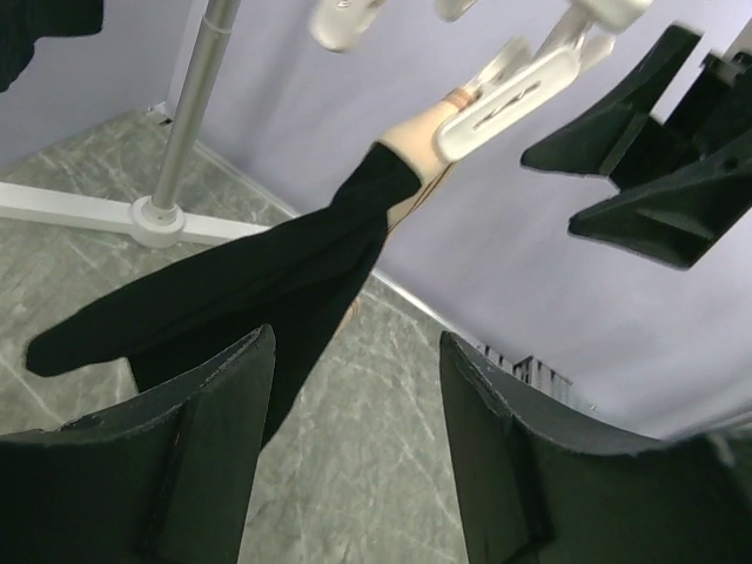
- So if I just push forward from here, do I pass within 3.3 centimeters of the white clip near (518, 82)?
- No
- How far forward along the tool axis does the white clip near (518, 82) sit relative to the gripper's fingertips (centimetres)? Round it.
- Roughly 12 centimeters.
